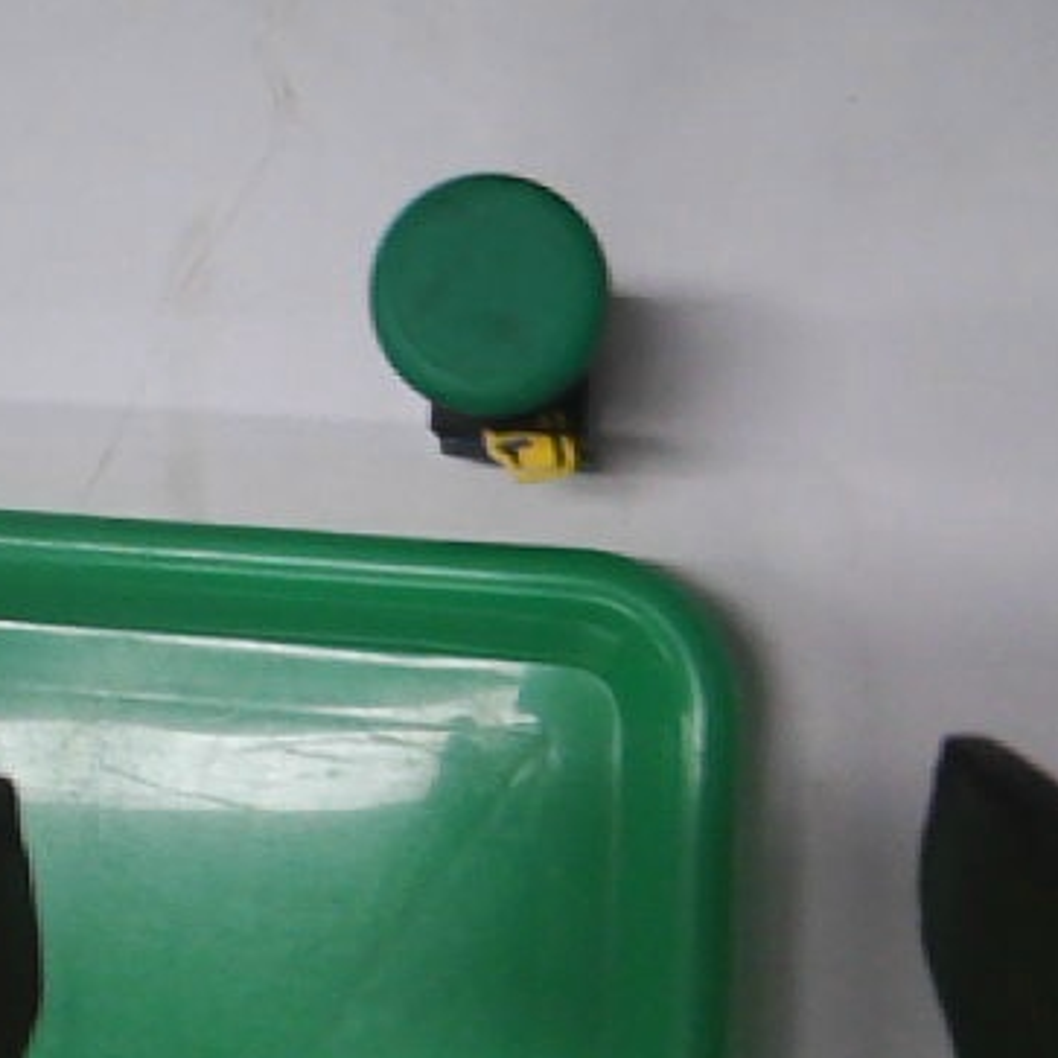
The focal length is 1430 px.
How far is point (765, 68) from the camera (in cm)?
30.9
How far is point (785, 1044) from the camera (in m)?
0.276
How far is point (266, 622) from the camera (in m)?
0.292
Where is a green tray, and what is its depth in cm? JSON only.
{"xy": [377, 811], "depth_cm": 29.1}
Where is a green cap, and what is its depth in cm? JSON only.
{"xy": [488, 290], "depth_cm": 22.8}
